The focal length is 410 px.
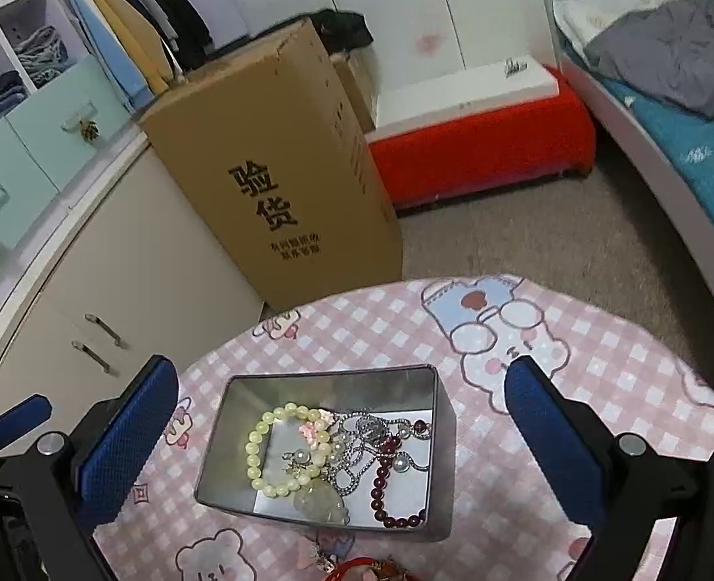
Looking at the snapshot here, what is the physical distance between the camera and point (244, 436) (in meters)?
0.270

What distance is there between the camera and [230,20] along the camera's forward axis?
115.6 centimetres

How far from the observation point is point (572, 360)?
249 mm

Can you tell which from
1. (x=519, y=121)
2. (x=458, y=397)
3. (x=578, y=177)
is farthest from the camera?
(x=578, y=177)

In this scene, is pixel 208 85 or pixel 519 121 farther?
pixel 519 121

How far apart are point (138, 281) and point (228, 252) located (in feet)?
1.232

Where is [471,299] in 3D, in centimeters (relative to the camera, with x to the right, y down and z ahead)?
(9.1, 0.8, 31.4)

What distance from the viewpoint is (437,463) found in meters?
0.194

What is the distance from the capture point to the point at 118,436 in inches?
2.86

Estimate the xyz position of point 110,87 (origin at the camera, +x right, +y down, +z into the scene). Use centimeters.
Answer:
(-69.0, -55.0, 87.2)

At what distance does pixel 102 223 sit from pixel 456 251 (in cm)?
105.8

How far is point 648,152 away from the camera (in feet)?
2.567

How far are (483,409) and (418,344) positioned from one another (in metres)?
0.076

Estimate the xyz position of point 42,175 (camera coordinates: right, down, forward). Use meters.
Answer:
(-0.717, -0.240, 0.692)

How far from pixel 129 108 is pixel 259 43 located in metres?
0.423

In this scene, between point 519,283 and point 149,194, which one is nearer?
point 519,283

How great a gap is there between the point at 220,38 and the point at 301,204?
782mm

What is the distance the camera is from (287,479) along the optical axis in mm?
274

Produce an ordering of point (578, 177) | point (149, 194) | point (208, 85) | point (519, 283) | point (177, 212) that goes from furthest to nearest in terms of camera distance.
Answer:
point (578, 177)
point (177, 212)
point (149, 194)
point (208, 85)
point (519, 283)

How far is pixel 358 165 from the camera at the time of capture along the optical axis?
3.449 feet

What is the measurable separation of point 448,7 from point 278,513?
59.93 inches

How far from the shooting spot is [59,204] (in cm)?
74.9

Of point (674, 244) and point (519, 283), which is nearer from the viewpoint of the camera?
point (519, 283)
